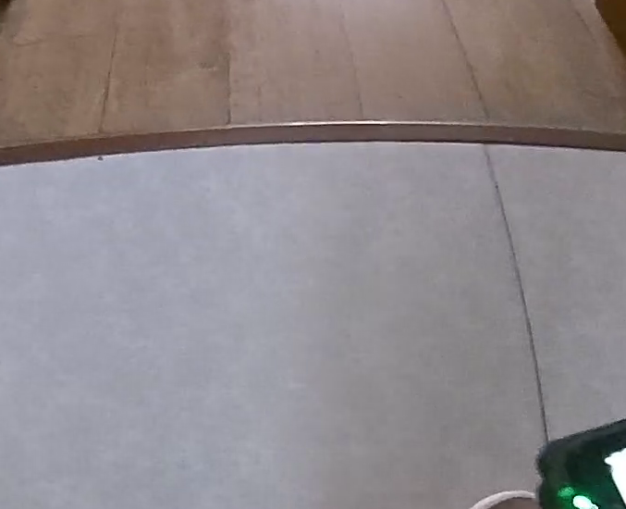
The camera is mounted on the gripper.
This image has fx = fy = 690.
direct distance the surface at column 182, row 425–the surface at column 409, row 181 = 31 centimeters.
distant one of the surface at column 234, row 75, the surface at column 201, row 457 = The surface at column 234, row 75.
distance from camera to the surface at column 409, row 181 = 64 centimeters.
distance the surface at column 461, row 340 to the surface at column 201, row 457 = 23 centimeters.
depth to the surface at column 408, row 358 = 53 centimeters.
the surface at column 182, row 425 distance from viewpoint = 49 centimeters.
